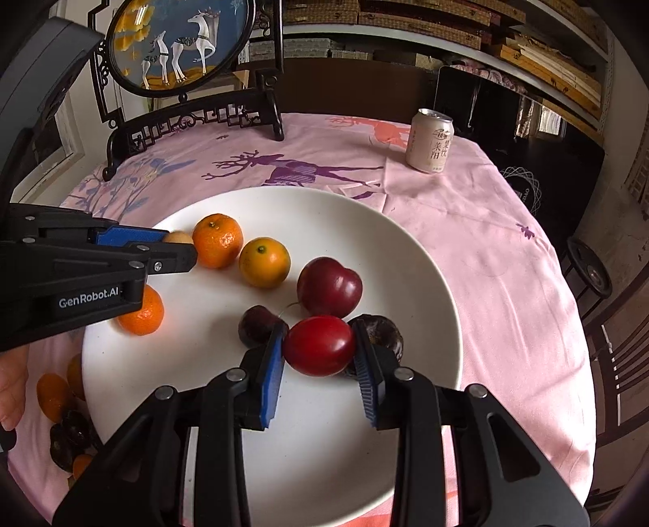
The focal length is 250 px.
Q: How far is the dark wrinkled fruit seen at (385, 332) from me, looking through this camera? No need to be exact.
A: About 5 inches.
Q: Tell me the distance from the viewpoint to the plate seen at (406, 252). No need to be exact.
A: About 7 inches.
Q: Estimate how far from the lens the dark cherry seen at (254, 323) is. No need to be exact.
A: About 5 inches.
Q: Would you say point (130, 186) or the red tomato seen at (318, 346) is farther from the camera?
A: Point (130, 186).
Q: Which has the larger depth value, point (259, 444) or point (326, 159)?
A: Point (326, 159).
